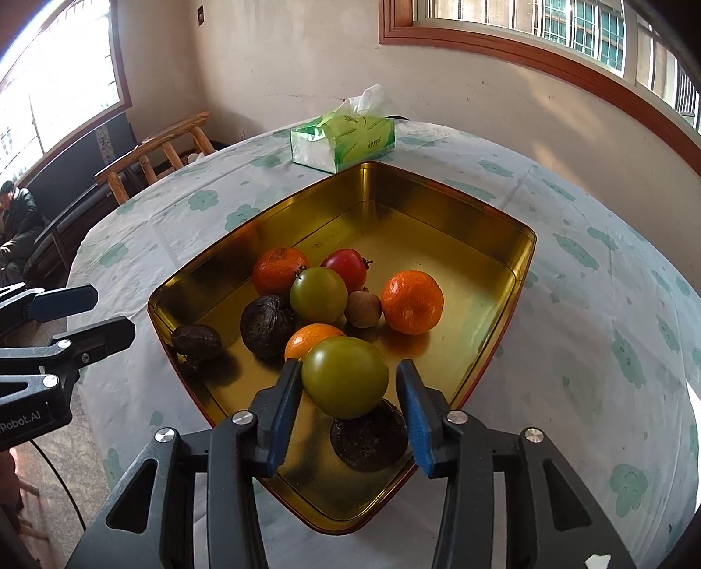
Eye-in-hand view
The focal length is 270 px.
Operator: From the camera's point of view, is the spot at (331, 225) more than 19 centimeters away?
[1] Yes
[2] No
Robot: [1] Yes
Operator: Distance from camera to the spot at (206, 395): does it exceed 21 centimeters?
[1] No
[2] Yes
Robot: [1] No
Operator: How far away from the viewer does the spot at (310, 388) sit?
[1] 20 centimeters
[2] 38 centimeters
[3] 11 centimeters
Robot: [3] 11 centimeters
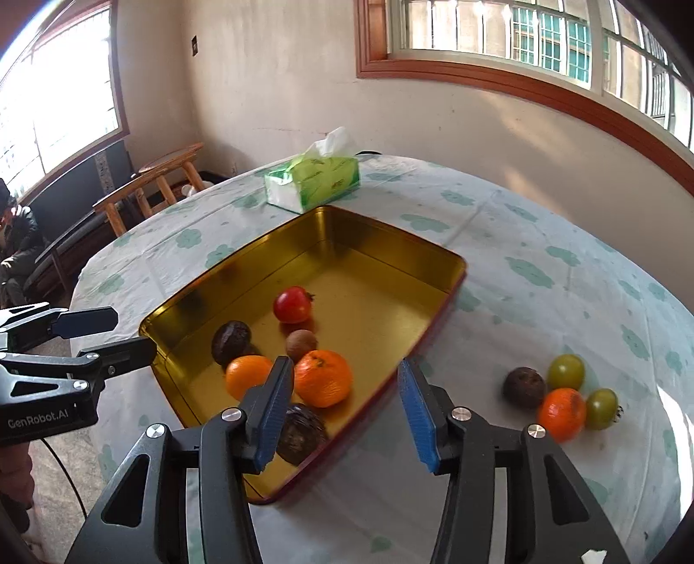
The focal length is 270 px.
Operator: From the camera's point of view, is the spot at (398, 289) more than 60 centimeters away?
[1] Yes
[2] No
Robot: [2] No
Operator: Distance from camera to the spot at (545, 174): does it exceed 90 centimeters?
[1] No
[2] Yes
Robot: [1] No
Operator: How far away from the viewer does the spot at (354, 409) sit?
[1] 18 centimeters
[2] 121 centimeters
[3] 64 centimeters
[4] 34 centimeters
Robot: [1] 18 centimeters
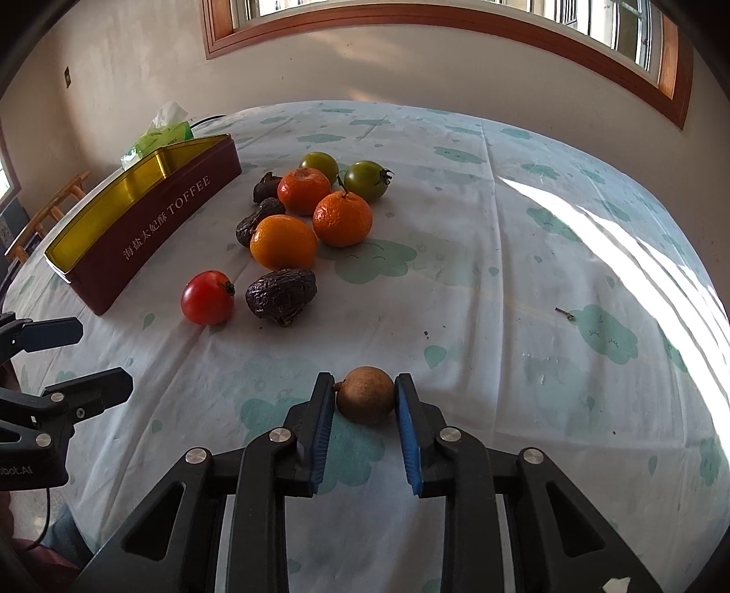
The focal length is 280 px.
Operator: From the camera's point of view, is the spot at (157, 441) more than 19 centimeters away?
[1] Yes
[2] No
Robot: [2] No
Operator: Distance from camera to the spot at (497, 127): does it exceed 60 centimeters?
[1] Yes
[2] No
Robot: [2] No
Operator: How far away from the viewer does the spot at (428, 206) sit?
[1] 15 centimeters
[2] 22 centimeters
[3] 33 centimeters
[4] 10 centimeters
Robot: [2] 22 centimeters
